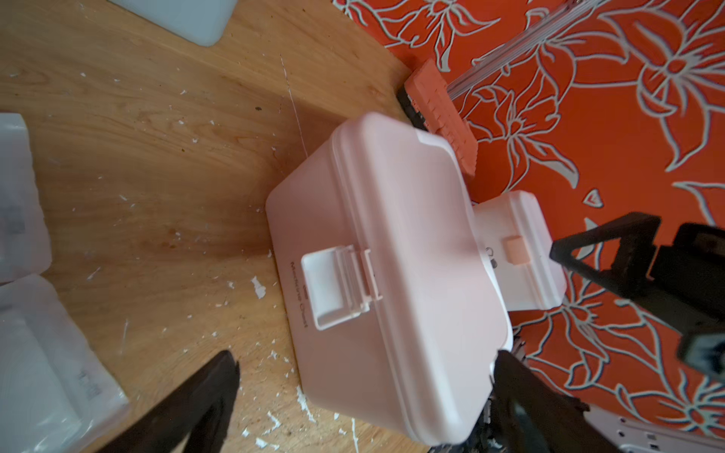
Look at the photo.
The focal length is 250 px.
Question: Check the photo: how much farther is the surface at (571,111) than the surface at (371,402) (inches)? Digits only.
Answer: 16.5

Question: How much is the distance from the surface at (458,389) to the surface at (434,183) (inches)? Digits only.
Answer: 5.7

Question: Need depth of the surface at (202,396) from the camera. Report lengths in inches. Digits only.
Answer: 3.0

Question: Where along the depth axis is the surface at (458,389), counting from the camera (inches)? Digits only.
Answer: 6.4

